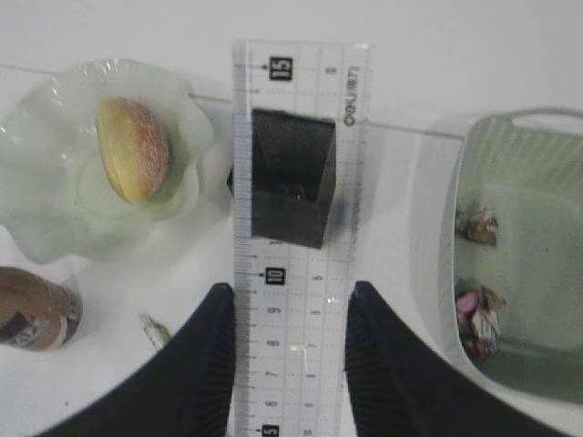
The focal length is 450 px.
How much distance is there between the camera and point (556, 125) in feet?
1.49

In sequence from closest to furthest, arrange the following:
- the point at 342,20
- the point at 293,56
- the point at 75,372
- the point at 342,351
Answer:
1. the point at 293,56
2. the point at 342,351
3. the point at 75,372
4. the point at 342,20

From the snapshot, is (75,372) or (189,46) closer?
(75,372)

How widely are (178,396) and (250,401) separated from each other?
65 mm

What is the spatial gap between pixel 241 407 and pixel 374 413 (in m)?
0.06

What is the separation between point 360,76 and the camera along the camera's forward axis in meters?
0.09

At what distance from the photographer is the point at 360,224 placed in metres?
0.43

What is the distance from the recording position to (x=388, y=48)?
51.7cm

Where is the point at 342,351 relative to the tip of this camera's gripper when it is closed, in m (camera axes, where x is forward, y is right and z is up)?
(0.002, 0.015, -0.016)

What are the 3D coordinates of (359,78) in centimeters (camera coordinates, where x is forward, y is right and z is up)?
(9.3, 1.4, 2.5)

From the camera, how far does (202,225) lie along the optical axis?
448 mm

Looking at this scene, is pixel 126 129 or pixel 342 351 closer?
pixel 342 351

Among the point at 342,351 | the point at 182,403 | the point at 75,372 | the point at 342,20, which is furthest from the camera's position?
the point at 342,20

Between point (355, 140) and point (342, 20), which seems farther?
point (342, 20)

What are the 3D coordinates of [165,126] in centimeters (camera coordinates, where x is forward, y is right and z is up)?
(48.4, -13.8, 8.1)

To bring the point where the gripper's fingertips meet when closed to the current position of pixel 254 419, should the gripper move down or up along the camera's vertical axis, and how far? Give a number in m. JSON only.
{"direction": "down", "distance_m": 0.038}

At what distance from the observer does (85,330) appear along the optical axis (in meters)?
0.41

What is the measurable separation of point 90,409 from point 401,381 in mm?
48

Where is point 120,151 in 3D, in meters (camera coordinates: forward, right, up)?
(0.418, -0.161, 0.046)

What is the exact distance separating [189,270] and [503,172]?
1.021 feet

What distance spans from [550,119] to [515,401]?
0.27 meters

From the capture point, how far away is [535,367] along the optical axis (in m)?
0.37

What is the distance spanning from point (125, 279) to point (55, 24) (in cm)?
36.9

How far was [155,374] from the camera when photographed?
3.00 inches

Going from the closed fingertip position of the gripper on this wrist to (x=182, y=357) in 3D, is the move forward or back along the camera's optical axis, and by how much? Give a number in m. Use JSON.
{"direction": "back", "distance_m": 0.039}

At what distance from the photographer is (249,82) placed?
94 mm

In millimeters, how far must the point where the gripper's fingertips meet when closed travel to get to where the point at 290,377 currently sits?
24
